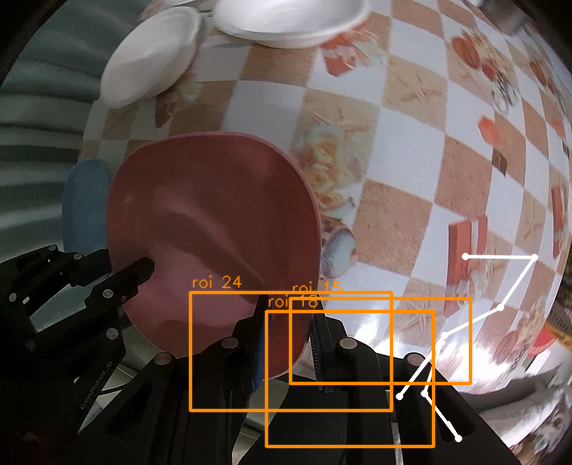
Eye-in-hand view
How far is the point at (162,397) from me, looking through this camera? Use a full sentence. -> The distance from the camera to the point at (162,397) is 45 millimeters.
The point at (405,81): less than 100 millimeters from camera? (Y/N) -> N
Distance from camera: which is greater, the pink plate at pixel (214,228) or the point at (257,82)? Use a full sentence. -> For the pink plate at pixel (214,228) versus the point at (257,82), the deeper object is the point at (257,82).
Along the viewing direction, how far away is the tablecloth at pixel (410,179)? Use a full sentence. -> In this image, the depth of the tablecloth at pixel (410,179) is roughly 162 millimeters.
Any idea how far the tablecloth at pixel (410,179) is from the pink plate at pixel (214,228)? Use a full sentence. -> The distance separating the tablecloth at pixel (410,179) and the pink plate at pixel (214,228) is roughly 163 millimeters.
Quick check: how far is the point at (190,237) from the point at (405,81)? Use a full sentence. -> The point at (190,237) and the point at (405,81) sit about 231 millimeters from each other.
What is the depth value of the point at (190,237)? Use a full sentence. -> Measured from the camera, the point at (190,237) is 147 millimeters away.
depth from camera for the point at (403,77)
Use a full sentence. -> In this image, the depth of the point at (403,77) is roughly 141 millimeters.
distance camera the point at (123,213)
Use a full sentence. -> The depth of the point at (123,213) is 134 millimeters.
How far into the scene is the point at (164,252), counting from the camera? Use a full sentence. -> Looking through the camera, the point at (164,252) is about 152 millimeters away.
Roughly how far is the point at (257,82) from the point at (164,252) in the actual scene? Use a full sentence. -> The straight-line distance between the point at (257,82) and the point at (164,252) is 174 millimeters.
